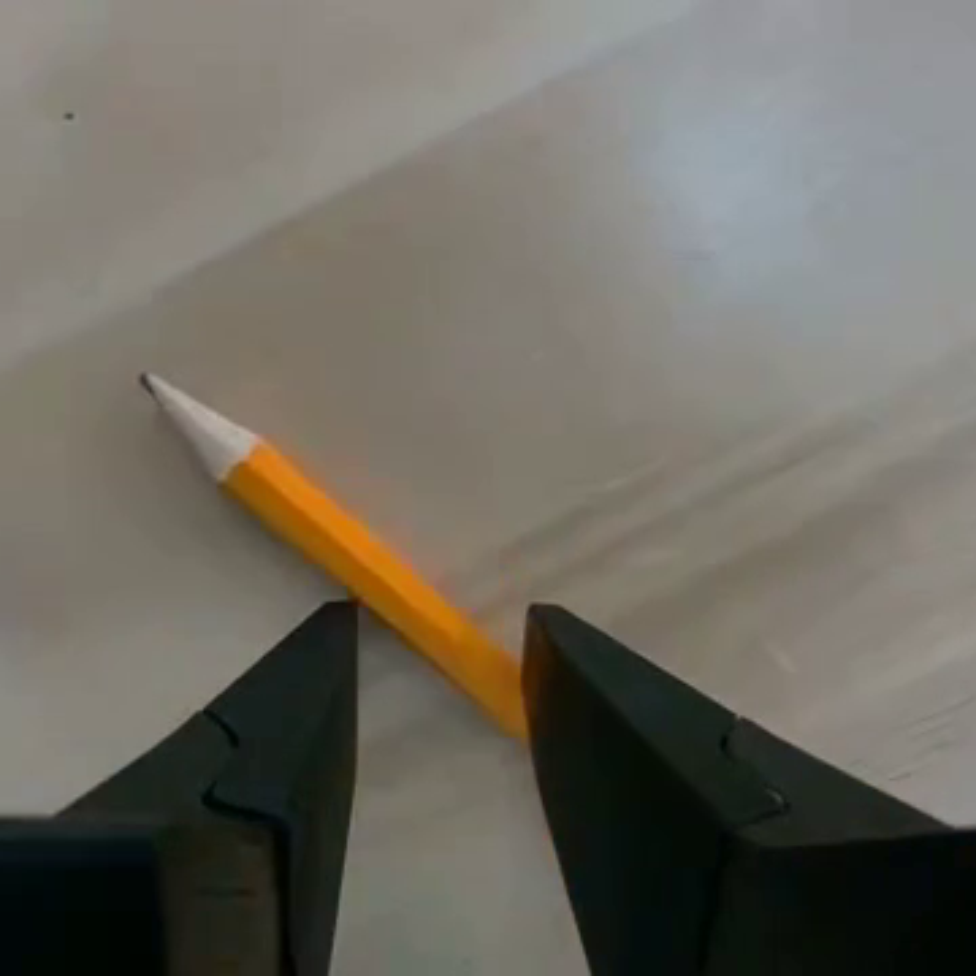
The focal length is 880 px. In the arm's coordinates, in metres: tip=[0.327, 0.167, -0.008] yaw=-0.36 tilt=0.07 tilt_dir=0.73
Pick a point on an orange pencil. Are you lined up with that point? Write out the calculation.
Orange pencil: at (348, 549)
Spot straight below the gripper: (454, 643)
Gap right in the image ~ -0.013 m
Gap up in the image ~ 0.013 m
Image right, in the arm's axes = (cos(yaw), sin(yaw)) = (cos(-0.36), sin(-0.36)) = (0.936, -0.352)
Image up, in the arm's axes = (-sin(yaw), cos(yaw)) = (0.352, 0.936)
Move = gap right * image right + gap up * image up = -0.013 * (0.936, -0.352) + 0.013 * (0.352, 0.936) = (-0.008, 0.017) m
New position = tip + move = (0.327, 0.167) + (-0.008, 0.017) = (0.319, 0.184) m
Distance to move = sqrt((-0.008)**2 + 0.017**2) = 0.019 m
Lined up (within 0.02 m)? 0.019 < 0.02, so yes
